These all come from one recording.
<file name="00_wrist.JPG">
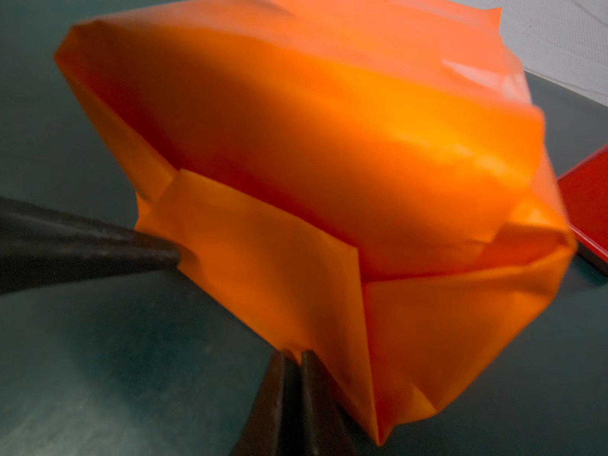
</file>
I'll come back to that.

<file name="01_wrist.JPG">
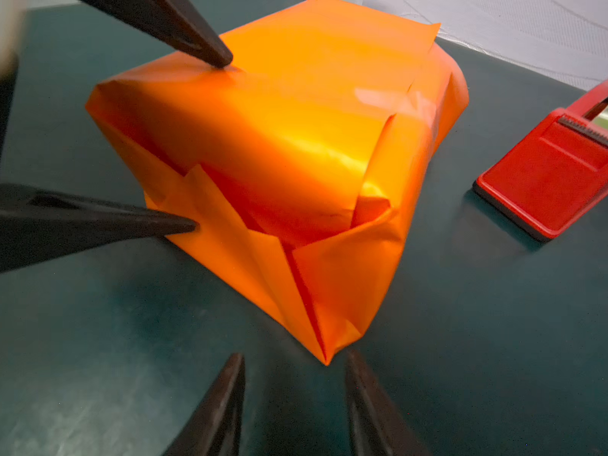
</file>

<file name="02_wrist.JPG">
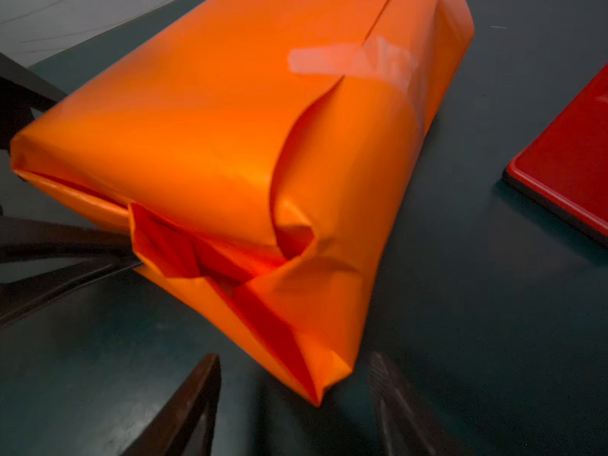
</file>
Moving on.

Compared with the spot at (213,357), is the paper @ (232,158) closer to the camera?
yep
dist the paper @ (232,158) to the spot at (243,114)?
1.8 centimetres
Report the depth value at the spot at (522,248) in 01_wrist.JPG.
18.4 centimetres
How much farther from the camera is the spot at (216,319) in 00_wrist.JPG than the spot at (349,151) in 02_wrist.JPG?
3.9 centimetres
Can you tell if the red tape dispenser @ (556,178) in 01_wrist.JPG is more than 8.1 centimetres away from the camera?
yep
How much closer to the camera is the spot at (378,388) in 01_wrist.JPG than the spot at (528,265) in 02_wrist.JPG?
5.2 centimetres
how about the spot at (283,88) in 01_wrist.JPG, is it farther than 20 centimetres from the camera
nope
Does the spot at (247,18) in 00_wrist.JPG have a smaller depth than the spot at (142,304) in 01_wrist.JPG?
yep
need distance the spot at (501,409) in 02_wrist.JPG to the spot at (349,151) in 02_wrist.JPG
10.7 centimetres
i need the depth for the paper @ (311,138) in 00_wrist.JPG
6.5 centimetres
